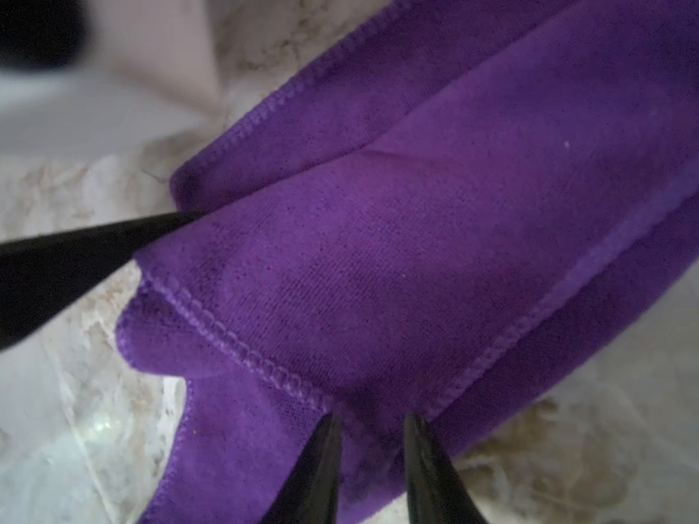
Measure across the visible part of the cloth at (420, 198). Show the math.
Actual size ≈ 13.6 cm
Opposite edges: (315, 59), (558, 381)
Apparent size = √((558 − 315)² + (381 − 59)²) = 403 px
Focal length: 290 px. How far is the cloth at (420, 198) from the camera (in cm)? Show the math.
Depth = focal length × actual size / apparent size = 290 × 13.6 / 403 = 9.8 cm
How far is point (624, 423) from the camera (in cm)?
9.2
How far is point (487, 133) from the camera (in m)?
0.094
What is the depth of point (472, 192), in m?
0.093
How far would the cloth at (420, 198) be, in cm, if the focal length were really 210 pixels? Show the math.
Depth = focal length × actual size / apparent size = 210 × 13.6 / 403 = 7.1 cm
